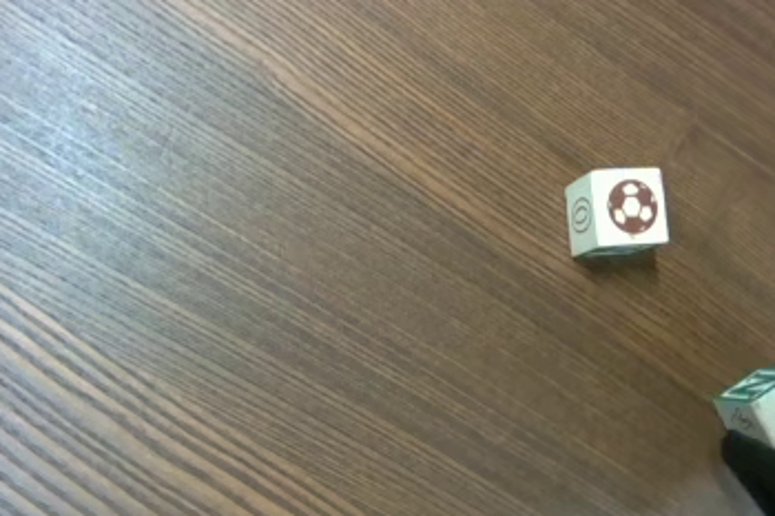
[request] If I add a logo on one half, which half makes it overlap the small green-printed cube at (771, 408), left or right?
[reply] right
[request] Seen by the camera, which item is not farther left, the soccer-ball cube at (618, 224) or the small green-printed cube at (771, 408)?
[reply] the small green-printed cube
[request] Is the claim 'the soccer-ball cube at (618, 224) is not on the right side of the photo' correct?
[reply] no
